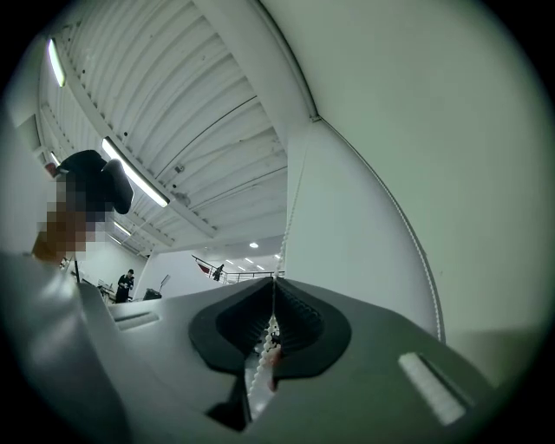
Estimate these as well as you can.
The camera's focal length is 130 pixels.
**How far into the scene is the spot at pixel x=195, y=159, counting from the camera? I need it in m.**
about 1.25 m

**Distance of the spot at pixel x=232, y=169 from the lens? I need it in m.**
about 1.34 m

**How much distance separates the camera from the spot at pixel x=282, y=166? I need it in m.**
about 1.28 m

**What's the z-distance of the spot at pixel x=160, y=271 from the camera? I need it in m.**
about 3.35 m

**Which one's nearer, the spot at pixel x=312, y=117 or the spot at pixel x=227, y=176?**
the spot at pixel x=312, y=117

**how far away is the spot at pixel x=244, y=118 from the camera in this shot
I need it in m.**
about 0.92 m

